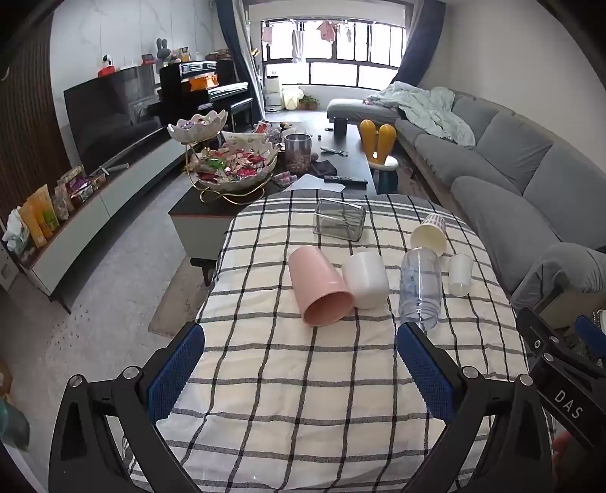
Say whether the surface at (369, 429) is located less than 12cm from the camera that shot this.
no
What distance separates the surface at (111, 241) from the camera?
123.3cm
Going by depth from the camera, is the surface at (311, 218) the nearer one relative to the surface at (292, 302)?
no
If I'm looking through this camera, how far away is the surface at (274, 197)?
56.1cm
